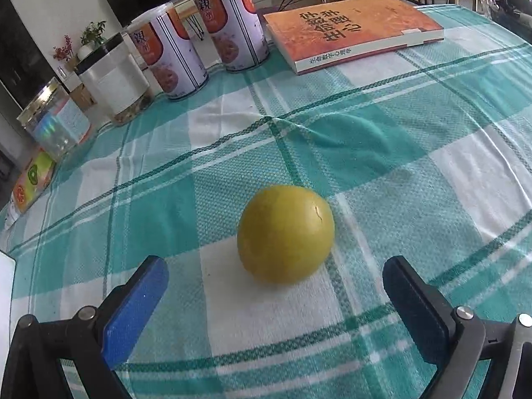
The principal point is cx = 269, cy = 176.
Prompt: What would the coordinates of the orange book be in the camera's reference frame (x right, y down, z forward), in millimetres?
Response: 93, -184, 249

